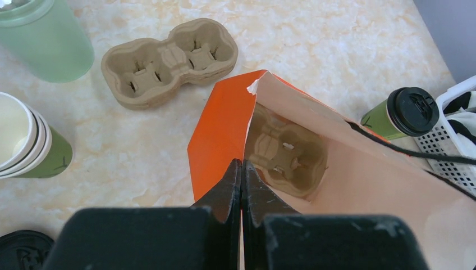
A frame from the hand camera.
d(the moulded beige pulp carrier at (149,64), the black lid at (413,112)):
46.0 cm
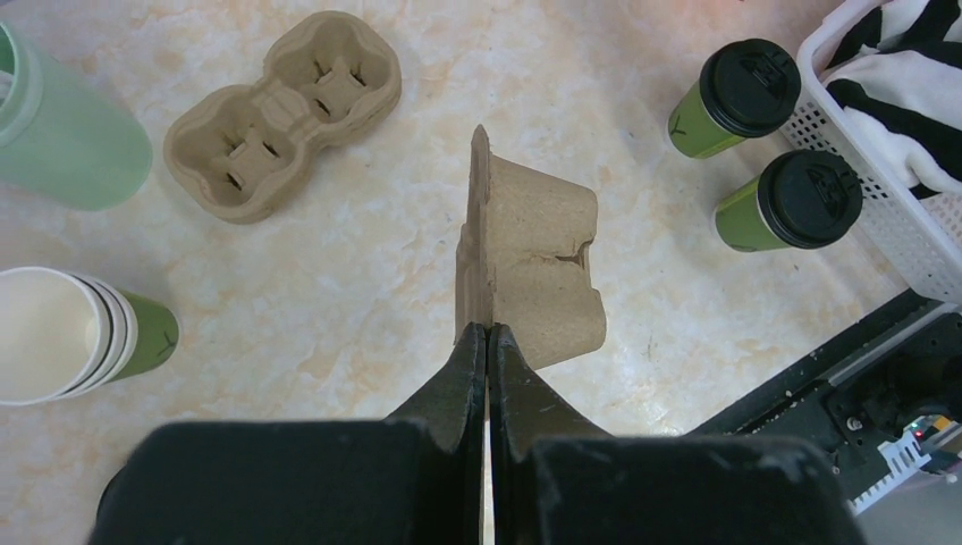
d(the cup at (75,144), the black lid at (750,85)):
56.5 cm
